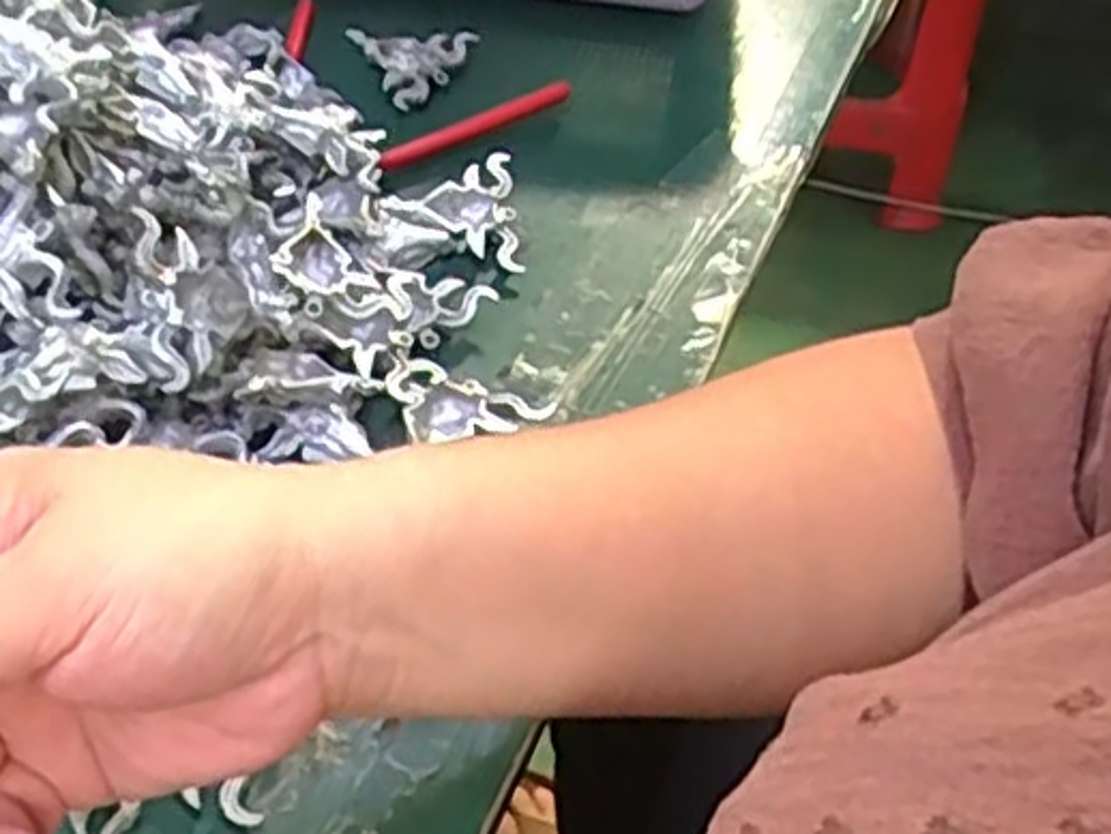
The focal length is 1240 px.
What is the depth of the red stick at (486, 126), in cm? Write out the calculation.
Opposite edges: (378, 166), (570, 89)
Real size ≈ 9.0 cm
Size in the image = √((570 - 378)² + (166 - 89)²) = 207 px
Distance from the camera = focal length × real size / size in the image = 1240 × 9.0 / 207 = 53.9 cm
